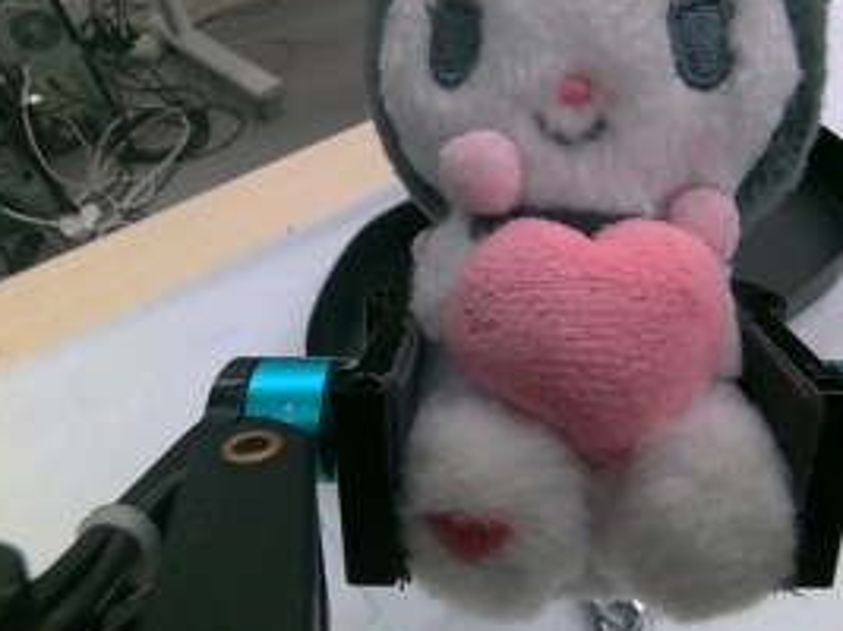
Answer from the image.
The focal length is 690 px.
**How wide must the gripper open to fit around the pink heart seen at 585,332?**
about 3.0 centimeters

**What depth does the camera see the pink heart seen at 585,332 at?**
about 7.1 centimeters

